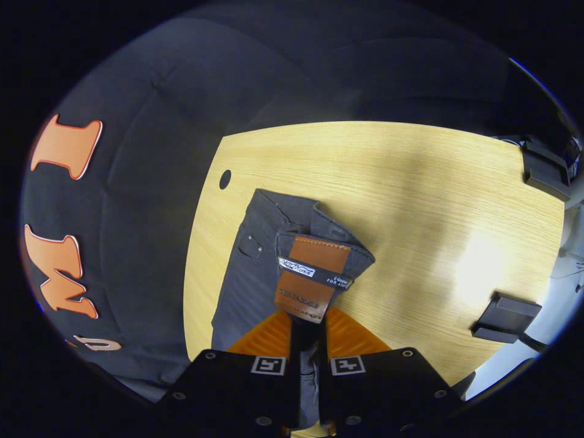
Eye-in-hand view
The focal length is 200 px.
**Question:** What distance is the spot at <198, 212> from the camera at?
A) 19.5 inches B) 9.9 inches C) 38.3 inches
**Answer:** A) 19.5 inches

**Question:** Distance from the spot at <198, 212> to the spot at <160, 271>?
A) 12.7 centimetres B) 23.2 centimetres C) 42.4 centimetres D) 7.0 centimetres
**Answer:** B) 23.2 centimetres

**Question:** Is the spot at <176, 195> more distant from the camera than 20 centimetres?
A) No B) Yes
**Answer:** B) Yes

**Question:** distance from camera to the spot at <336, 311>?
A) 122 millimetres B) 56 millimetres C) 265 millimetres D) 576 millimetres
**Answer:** A) 122 millimetres

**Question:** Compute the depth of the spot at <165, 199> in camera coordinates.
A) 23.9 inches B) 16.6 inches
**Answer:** B) 16.6 inches

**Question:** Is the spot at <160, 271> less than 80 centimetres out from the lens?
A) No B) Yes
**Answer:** B) Yes

